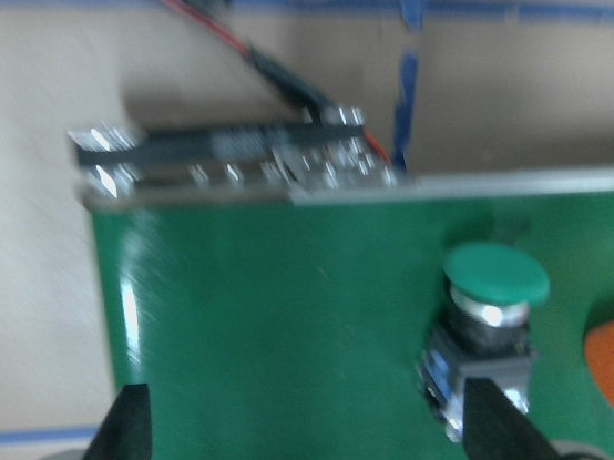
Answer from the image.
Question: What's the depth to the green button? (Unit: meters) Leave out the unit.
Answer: 0.212

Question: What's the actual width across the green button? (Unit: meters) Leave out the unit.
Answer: 0.027

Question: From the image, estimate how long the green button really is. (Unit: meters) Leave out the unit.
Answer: 0.042

